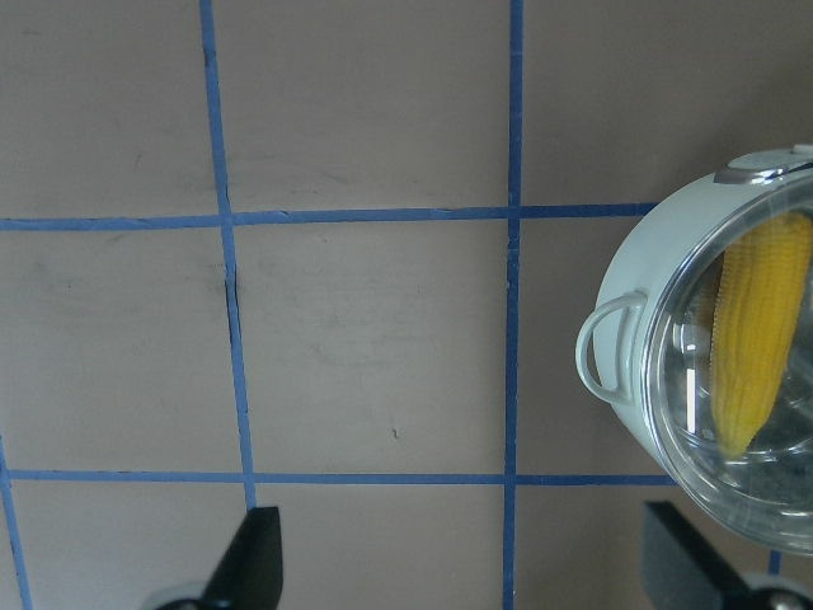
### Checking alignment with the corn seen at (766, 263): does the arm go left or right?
Right.

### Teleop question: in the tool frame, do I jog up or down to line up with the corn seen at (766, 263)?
Up.

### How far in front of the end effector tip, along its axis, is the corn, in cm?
Roughly 23.4 centimetres.

